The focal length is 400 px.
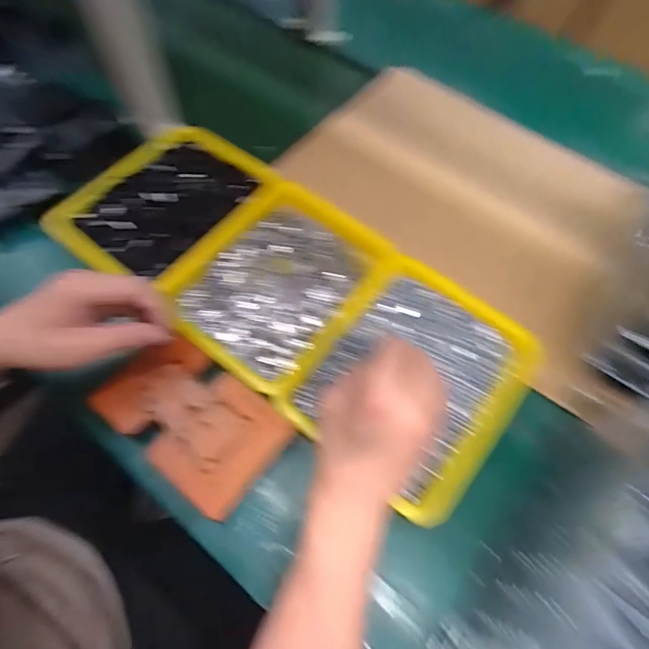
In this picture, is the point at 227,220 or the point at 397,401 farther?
the point at 227,220

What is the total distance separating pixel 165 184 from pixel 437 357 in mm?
378

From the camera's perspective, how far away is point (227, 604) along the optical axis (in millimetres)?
456

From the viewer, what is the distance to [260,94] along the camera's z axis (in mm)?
958

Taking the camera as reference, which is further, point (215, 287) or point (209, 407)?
point (215, 287)

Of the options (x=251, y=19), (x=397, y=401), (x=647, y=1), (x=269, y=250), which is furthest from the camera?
(x=647, y=1)

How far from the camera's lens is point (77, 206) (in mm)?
455

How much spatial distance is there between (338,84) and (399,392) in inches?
35.60

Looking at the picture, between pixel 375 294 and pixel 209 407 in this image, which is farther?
pixel 375 294

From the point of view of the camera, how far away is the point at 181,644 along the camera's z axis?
43.9cm

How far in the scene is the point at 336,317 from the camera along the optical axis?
0.423 metres

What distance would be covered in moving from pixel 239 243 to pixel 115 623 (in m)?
0.410

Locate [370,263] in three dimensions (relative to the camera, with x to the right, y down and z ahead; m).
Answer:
(0.052, -0.069, 0.454)

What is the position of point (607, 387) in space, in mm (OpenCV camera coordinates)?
(267, 60, 379)

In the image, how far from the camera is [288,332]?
16.45 inches

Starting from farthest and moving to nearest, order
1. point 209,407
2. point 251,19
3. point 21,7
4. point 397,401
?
point 251,19 > point 21,7 > point 209,407 > point 397,401

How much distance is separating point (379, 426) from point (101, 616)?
1.165ft

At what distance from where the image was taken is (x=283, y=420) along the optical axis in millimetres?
364

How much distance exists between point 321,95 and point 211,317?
2.588 ft

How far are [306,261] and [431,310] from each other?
0.151 m

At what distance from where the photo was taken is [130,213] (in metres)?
0.466

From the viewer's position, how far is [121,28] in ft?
1.819

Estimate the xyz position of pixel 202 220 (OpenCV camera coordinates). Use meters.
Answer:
(-0.143, -0.122, 0.470)
